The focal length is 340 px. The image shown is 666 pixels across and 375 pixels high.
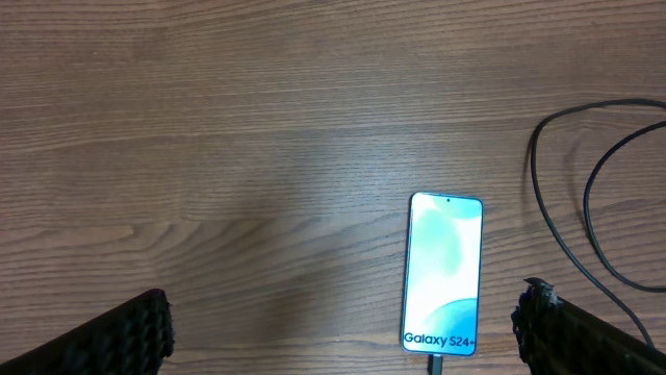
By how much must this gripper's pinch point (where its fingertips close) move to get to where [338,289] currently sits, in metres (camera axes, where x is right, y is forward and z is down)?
(0.006, 0.247, 0.068)

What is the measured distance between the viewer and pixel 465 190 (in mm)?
359

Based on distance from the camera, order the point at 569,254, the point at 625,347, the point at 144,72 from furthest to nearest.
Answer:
the point at 144,72 > the point at 569,254 > the point at 625,347

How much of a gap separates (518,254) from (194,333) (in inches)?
13.46

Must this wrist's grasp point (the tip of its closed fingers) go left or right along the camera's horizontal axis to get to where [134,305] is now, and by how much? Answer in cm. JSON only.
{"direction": "left", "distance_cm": 4.6}

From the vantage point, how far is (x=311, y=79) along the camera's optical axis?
0.364 meters

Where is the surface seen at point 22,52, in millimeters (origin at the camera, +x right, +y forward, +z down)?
(-327, 352, -143)

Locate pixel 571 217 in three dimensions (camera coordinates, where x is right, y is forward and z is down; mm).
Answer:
(257, 362, 31)

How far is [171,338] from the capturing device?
0.305 ft

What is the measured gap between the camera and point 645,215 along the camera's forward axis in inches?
14.40

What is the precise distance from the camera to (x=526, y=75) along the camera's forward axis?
1.235ft

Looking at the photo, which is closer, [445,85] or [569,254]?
[569,254]

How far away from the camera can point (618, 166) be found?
0.370 metres

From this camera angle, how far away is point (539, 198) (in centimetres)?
34.3

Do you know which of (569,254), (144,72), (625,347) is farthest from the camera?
(144,72)

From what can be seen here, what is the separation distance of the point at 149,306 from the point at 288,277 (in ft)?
0.879

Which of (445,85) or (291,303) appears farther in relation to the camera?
(445,85)

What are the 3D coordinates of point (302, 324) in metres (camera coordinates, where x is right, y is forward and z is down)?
(-0.032, 0.337, 0.136)

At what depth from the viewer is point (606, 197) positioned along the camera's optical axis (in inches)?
14.40

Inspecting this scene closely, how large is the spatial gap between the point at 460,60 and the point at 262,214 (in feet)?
0.897

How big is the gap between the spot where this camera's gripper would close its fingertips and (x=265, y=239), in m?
0.259

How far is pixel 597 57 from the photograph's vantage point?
1.256 ft

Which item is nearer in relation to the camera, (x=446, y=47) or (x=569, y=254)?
(x=569, y=254)

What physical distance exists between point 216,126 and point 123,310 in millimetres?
303

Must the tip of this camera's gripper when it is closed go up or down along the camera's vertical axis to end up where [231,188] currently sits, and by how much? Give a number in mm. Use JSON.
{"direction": "up", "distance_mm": 34}

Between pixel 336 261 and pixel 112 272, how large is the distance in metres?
0.223

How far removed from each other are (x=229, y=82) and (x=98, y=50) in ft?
0.472
